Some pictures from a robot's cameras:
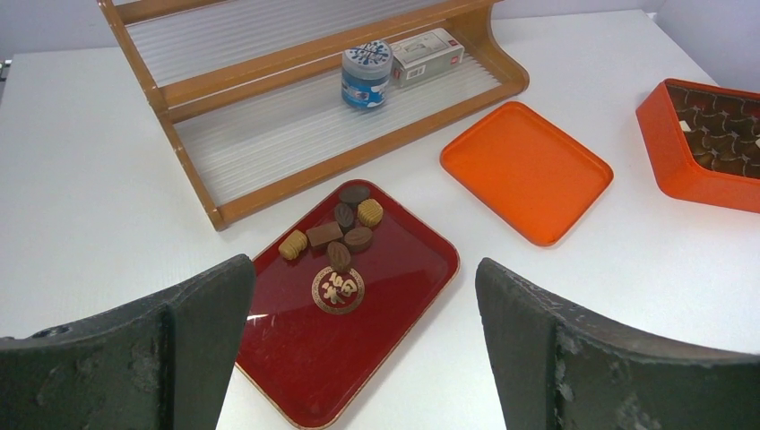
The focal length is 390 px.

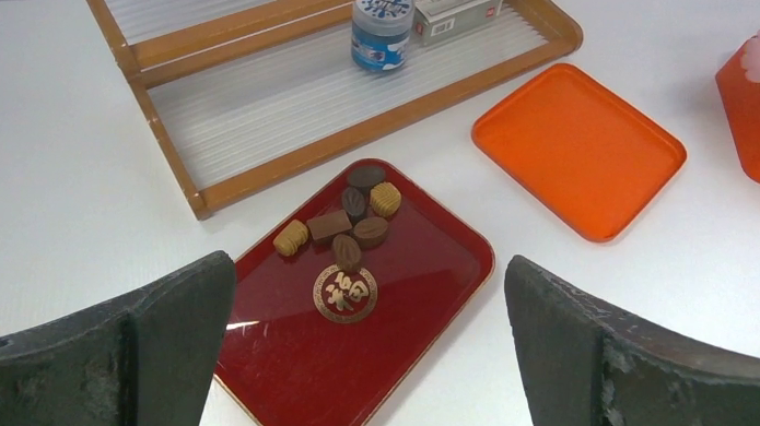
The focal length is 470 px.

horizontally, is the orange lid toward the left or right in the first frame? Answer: right
